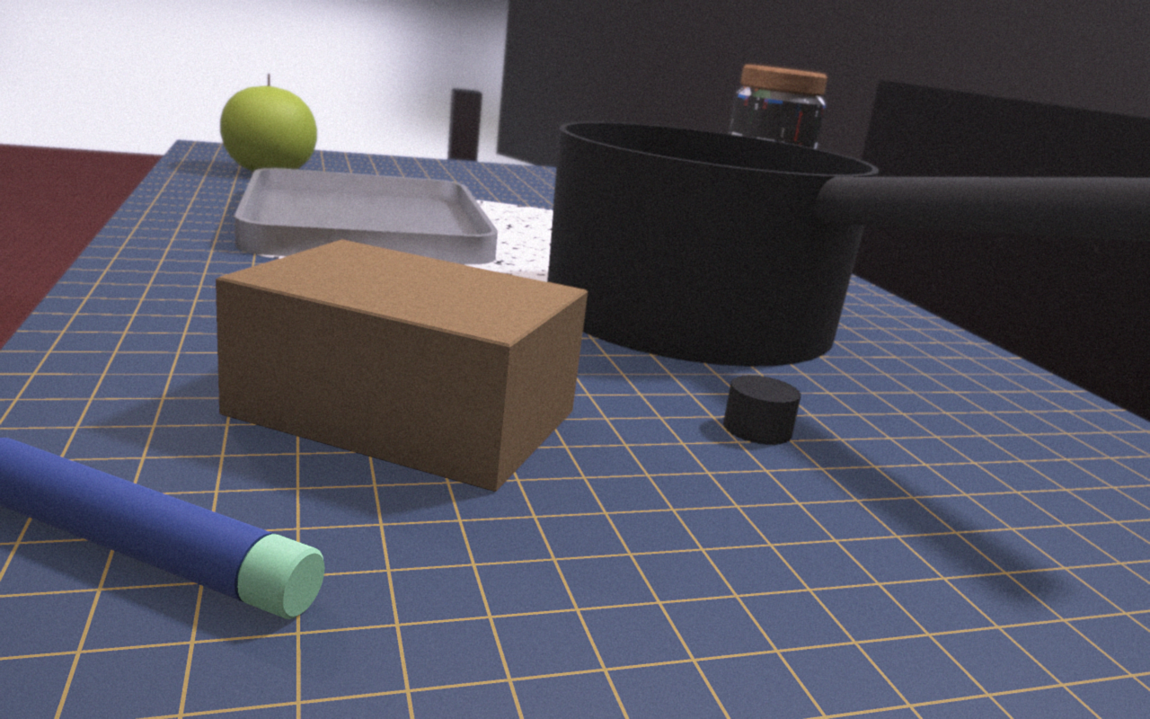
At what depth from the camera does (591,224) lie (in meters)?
0.43

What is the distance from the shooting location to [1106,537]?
31.0 centimetres

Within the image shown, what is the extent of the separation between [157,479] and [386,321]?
8.5cm

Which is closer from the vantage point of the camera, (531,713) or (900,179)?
(531,713)

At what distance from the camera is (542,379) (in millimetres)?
309

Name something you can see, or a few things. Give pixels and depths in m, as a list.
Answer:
- pot (766, 234): 0.408 m
- tray (362, 210): 0.649 m

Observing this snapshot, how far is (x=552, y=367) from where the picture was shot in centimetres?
31.8

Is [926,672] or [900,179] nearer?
[926,672]

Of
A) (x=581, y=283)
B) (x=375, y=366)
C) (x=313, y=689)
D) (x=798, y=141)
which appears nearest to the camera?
(x=313, y=689)

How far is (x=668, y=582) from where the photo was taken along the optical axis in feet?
0.83

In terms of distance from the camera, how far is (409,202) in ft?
2.28

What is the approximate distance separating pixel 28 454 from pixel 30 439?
5.1cm

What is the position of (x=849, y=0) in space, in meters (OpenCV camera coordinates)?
(1.209, -1.581, 3.886)

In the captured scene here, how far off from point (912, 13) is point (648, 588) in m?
4.00

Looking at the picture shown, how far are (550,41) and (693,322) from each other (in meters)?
5.34

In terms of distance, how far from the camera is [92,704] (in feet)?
0.61

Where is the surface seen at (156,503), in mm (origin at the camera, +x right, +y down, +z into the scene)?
(-108, 37, 228)

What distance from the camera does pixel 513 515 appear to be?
0.28 meters
